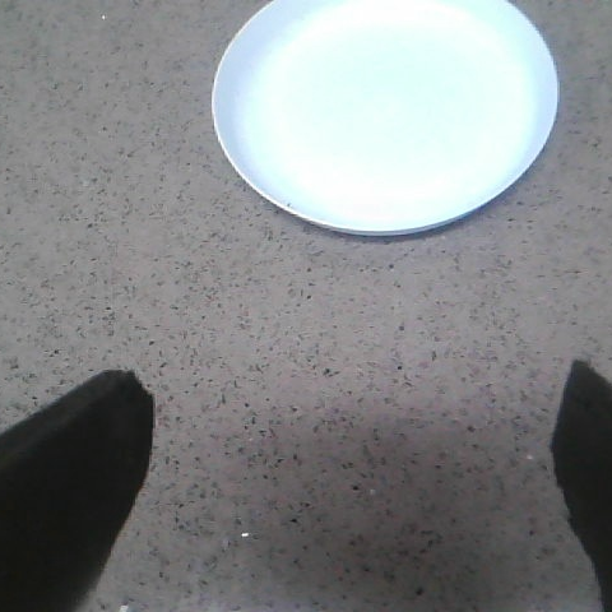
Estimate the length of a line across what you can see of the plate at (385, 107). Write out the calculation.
Actual size: about 17.8 cm
Edge pixels: (213, 117), (555, 117)
Apparent size = 555 - 213 = 342 px
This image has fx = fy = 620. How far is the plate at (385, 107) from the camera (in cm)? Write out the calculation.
Distance = focal length * actual size / apparent size = 620 * 17.8 / 342 = 32.3 cm
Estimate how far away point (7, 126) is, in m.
0.368
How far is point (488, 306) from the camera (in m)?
0.295
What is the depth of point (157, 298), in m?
0.310
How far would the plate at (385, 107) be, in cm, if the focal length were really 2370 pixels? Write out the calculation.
Distance = focal length * actual size / apparent size = 2370 * 17.8 / 342 = 123.4 cm
